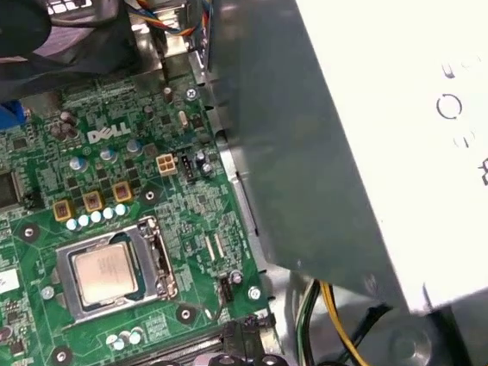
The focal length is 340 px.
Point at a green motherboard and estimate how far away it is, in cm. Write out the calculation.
Pixel: (87, 290)
Opposite edges: (32, 113), (118, 362)
Apparent size = sqrt((118 - 32)**2 + (362 - 113)**2) = 263 px
Physical size ~ 16.1 cm
Distance = focal length * physical size / apparent size = 340 * 16.1 / 263 = 20.8 cm
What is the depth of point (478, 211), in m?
0.077
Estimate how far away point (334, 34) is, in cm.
8.0
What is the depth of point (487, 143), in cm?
7.9
